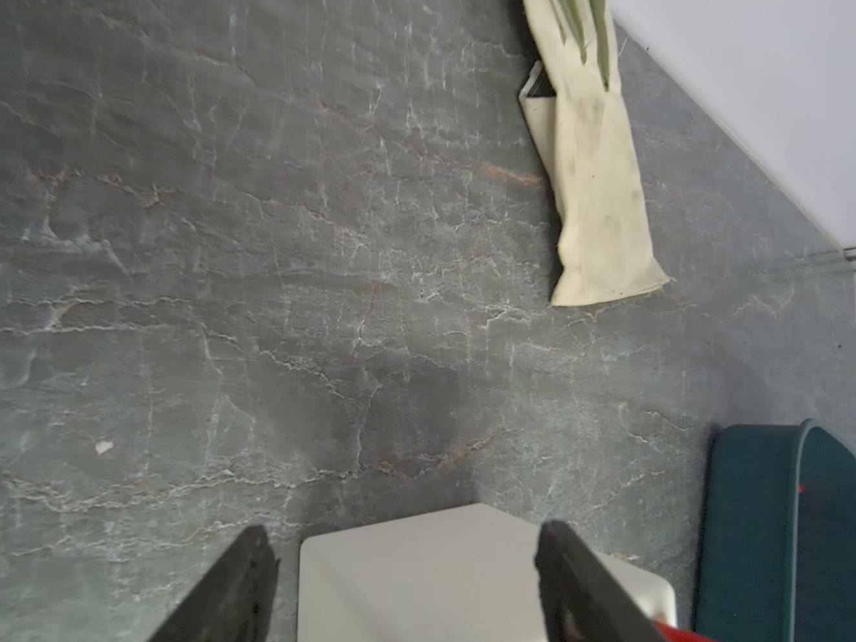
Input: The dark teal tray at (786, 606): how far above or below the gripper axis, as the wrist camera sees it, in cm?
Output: 21.7 centimeters down
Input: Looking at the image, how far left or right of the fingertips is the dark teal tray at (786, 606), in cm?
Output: 26.4 centimeters right
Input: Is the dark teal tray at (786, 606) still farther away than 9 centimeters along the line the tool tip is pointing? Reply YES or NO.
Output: YES
